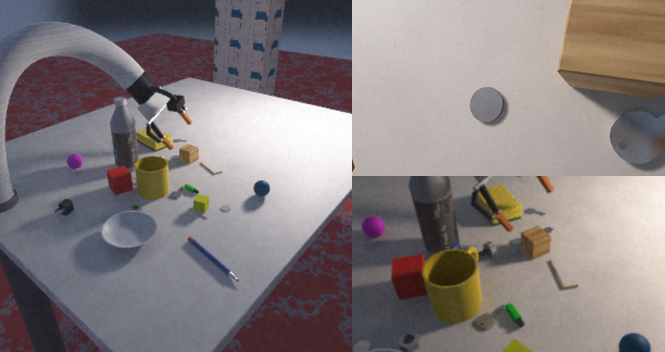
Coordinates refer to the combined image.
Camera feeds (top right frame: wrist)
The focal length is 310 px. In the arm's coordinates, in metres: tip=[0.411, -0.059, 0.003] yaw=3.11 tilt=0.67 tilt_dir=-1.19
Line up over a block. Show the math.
Block: pixel (624, 36)
Going straight down, the gripper lands at: (546, 146)
Gap right in the image ≈ 0.036 m
Gap up in the image ≈ 0.040 m
Image right, in the arm's axes = (cos(yaw), sin(yaw)) = (cos(3.11), sin(3.11)) = (-1.000, 0.032)
Image up, in the arm's axes = (-sin(yaw), cos(yaw)) = (-0.032, -1.000)
Move = gap right * image right + gap up * image up = 0.036 * (-1.000, 0.032) + 0.040 * (-0.032, -1.000) = (-0.037, -0.039) m
Target = tip + move = (0.411, -0.059) + (-0.037, -0.039) = (0.374, -0.098) m
Distance to move = sqrt((-0.037)^2 + (-0.039)^2) = 0.054 m
Lined up before the move (within 0.02 m)? 0.054 >= 0.02, so no
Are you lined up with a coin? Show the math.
Coin: pixel (486, 104)
Going straight down, the gripper lands at: (546, 146)
Gap right in the image ≈ -0.032 m
Gap up in the image ≈ 0.021 m
Image right, in the arm's axes = (cos(yaw), sin(yaw)) = (cos(3.11), sin(3.11)) = (-1.000, 0.032)
Image up, in the arm's axes = (-sin(yaw), cos(yaw)) = (-0.032, -1.000)
Move = gap right * image right + gap up * image up = -0.032 * (-1.000, 0.032) + 0.021 * (-0.032, -1.000) = (0.031, -0.022) m
Target = tip + move = (0.411, -0.059) + (0.031, -0.022) = (0.442, -0.081) m
Distance to move = sqrt(0.031^2 + (-0.022)^2) = 0.038 m
Lined up (within 0.02 m)? 0.038 >= 0.02, so no
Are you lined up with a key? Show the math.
Key: pixel (651, 128)
Going straight down, the gripper lands at: (546, 146)
Gap right in the image ≈ 0.048 m
Gap up in the image ≈ 0.009 m
Image right, in the arm's axes = (cos(yaw), sin(yaw)) = (cos(3.11), sin(3.11)) = (-1.000, 0.032)
Image up, in the arm's axes = (-sin(yaw), cos(yaw)) = (-0.032, -1.000)
Move = gap right * image right + gap up * image up = 0.048 * (-1.000, 0.032) + 0.009 * (-0.032, -1.000) = (-0.048, -0.007) m
Target = tip + move = (0.411, -0.059) + (-0.048, -0.007) = (0.363, -0.066) m
Distance to move = sqrt((-0.048)^2 + (-0.007)^2) = 0.049 m
Lined up (within 0.02 m)? 0.049 >= 0.02, so no
